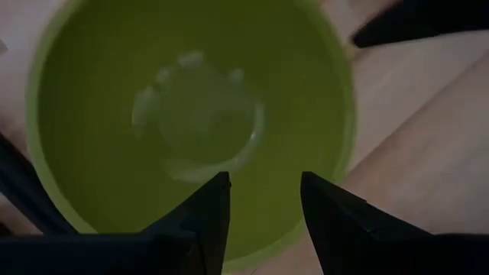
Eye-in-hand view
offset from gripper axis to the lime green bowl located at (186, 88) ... left: 6.3cm / up: 2.4cm
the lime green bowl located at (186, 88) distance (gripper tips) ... 13.8cm
